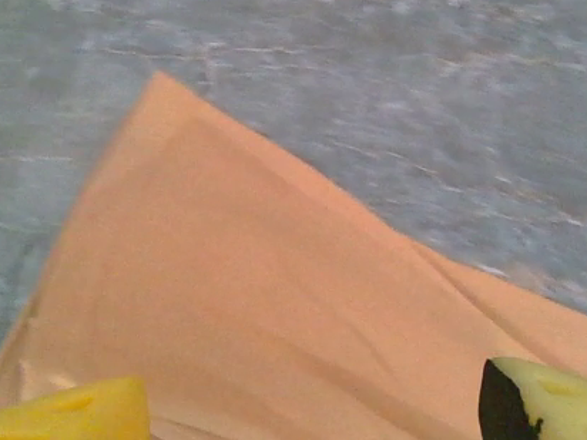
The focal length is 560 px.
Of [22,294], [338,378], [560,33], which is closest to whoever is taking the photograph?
[22,294]

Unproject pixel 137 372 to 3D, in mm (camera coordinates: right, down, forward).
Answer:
(-54, 53, 201)

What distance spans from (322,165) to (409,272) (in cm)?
5.5

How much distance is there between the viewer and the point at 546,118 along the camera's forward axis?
238 millimetres

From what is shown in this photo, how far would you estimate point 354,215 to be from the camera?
0.718 feet

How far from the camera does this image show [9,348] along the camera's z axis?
19.3 centimetres

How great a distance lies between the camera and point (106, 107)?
0.660 feet

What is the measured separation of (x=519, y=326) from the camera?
0.232 metres

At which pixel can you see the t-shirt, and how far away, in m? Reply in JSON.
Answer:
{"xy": [257, 325], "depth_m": 0.210}

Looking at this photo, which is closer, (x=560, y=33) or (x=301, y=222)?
(x=301, y=222)

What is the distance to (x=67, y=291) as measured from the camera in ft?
0.645

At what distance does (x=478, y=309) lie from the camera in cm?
22.8

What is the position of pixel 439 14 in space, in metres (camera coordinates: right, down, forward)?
(0.062, -0.087, 0.230)

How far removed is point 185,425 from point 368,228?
3.85 inches

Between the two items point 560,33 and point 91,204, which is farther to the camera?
point 560,33

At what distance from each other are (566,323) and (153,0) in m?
0.212

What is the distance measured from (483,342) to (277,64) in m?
0.138

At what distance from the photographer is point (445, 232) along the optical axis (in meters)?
0.226
